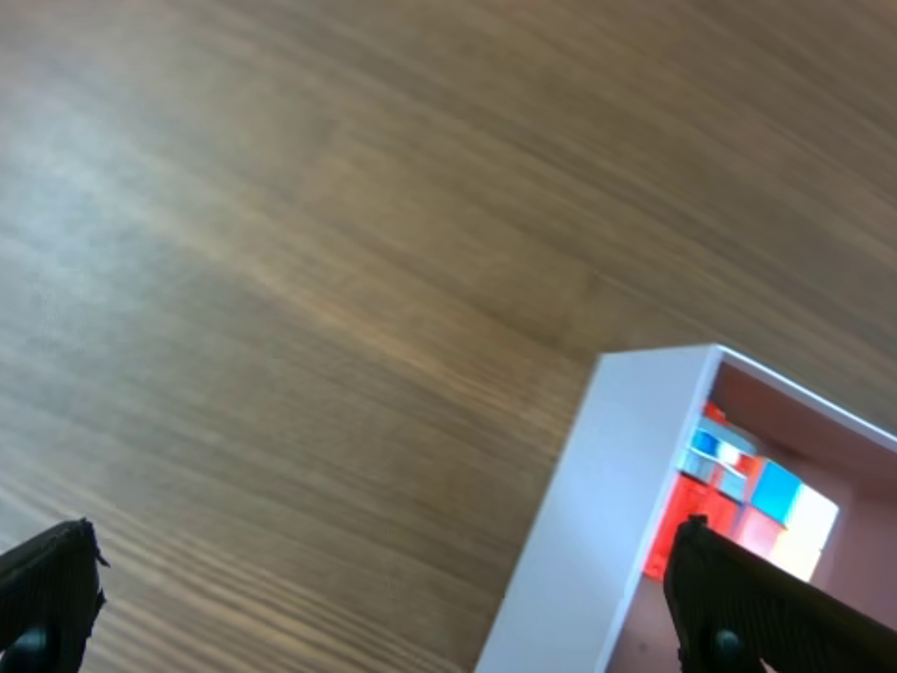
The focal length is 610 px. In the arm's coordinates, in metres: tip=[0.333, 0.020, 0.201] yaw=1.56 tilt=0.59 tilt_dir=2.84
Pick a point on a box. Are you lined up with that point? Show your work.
Box: at (582, 619)
Going straight down, the gripper lands at: (301, 447)
Error right in the image ≈ 0.113 m
Error up in the image ≈ -0.065 m
Image right, in the arm's axes = (cos(yaw), sin(yaw)) = (cos(1.56), sin(1.56)) = (0.011, 1.000)
Image up, in the arm's axes = (-sin(yaw), cos(yaw)) = (-1.000, 0.011)
Move = error right * image right + error up * image up = 0.113 * (0.011, 1.000) + (-0.065) * (-1.000, 0.011) = (0.066, 0.112) m
Target = tip + move = (0.333, 0.020) + (0.066, 0.112) = (0.399, 0.132) m
Distance to move = sqrt(0.066^2 + 0.112^2) = 0.130 m
Lined up (within 0.02 m)? 0.130 >= 0.02, so no
